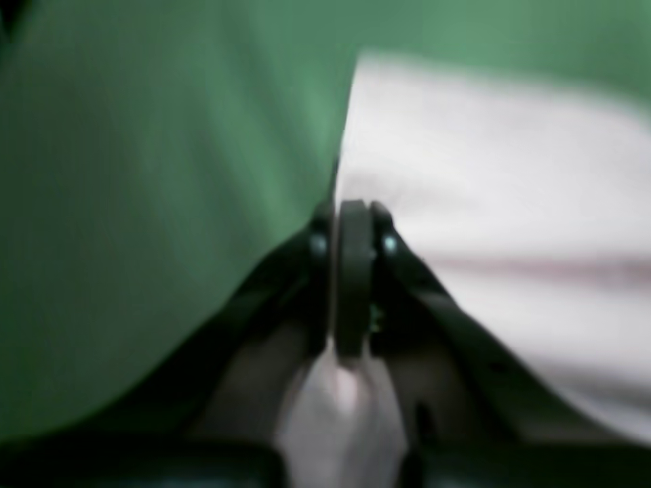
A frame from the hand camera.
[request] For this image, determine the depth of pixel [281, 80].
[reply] 18.4 centimeters.
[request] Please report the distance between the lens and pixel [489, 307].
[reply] 14.8 centimeters.
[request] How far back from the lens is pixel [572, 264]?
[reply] 14.8 centimeters.
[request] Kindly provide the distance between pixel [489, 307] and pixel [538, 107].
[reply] 9.6 centimeters.
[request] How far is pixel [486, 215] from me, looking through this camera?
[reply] 15.8 centimeters.
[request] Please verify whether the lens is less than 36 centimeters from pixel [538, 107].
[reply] Yes.
